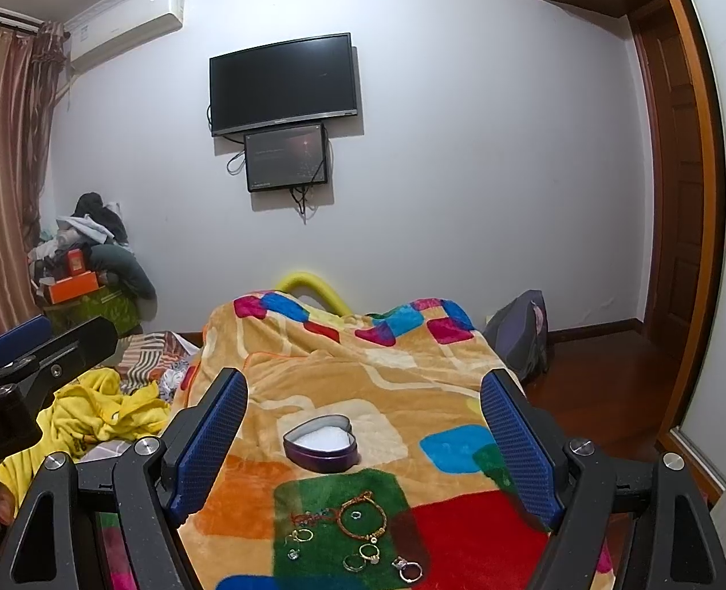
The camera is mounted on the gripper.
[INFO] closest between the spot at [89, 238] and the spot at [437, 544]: The spot at [437, 544]
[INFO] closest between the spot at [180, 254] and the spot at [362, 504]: The spot at [362, 504]
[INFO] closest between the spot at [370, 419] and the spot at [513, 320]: The spot at [370, 419]
